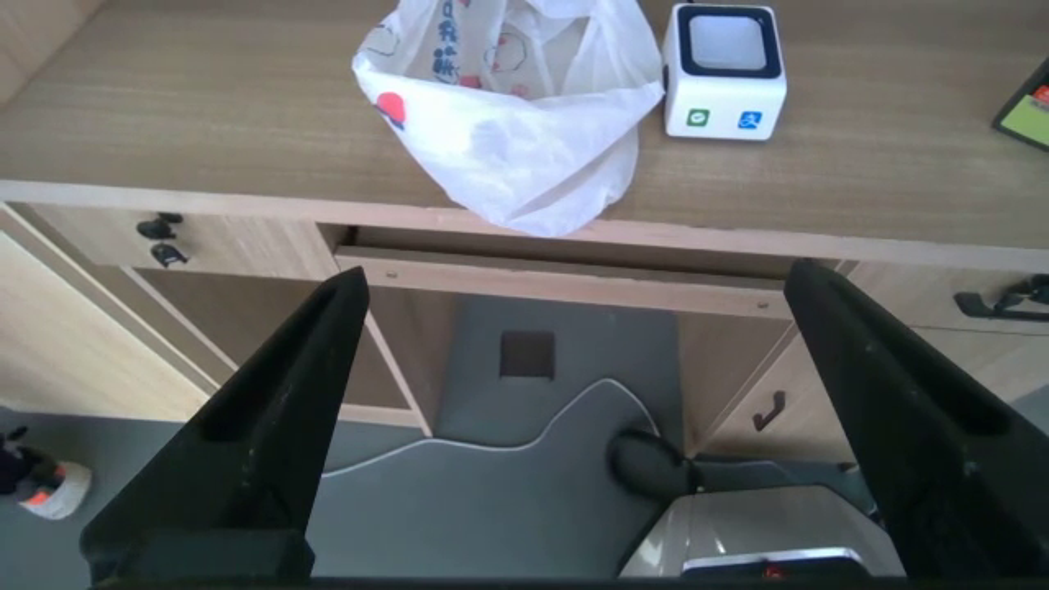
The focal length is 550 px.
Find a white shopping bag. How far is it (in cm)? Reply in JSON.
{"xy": [536, 84], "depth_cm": 54.6}
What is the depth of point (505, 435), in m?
1.09
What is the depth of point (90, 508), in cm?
104.8
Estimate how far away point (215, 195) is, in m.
0.47
